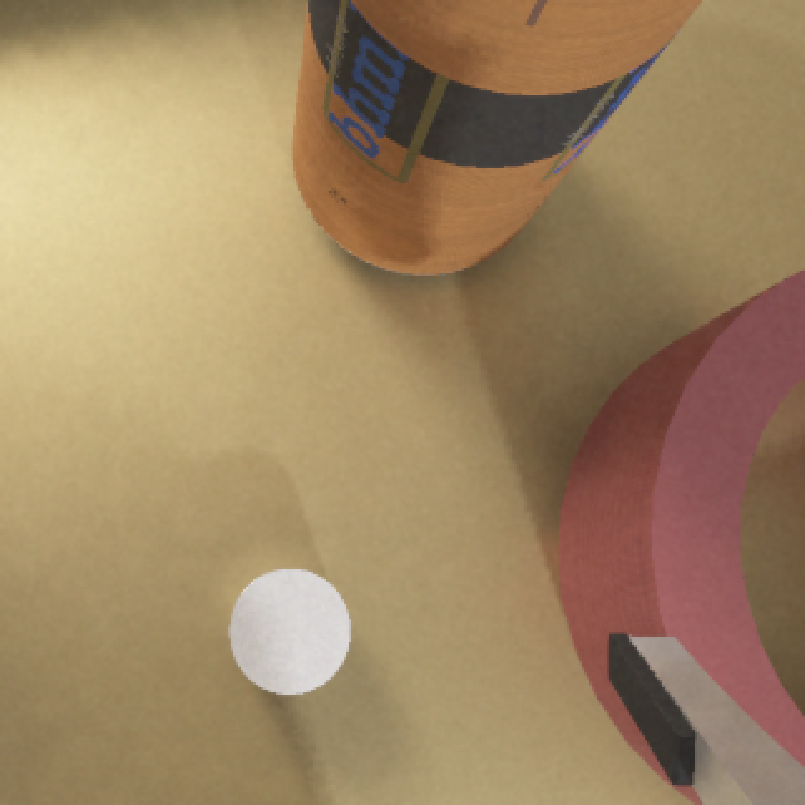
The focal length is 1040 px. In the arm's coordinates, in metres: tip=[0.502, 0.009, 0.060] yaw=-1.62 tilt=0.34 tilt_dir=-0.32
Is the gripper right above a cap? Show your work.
Cap: at (289, 630)
Spot straight below the gripper: (260, 632)
Offset right in the image ≈ 0.005 m
Offset up in the image ≈ 0.000 m
Image right, in the arm's axes = (cos(yaw), sin(yaw)) = (cos(-1.62), sin(-1.62)) = (-0.049, -0.999)
Image up, in the arm's axes = (-sin(yaw), cos(yaw)) = (0.999, -0.049)
Move = offset right × image right + offset up × image up = 0.005 × (-0.049, -0.999) + 0.000 × (0.999, -0.049) = (0.000, -0.005) m
Target = tip + move = (0.502, 0.009) + (0.000, -0.005) = (0.502, 0.004) m
Length of the move = √(0.000² + (-0.005)²) = 0.005 m
Lined up (within 0.02 m)? 0.005 < 0.02, so yes
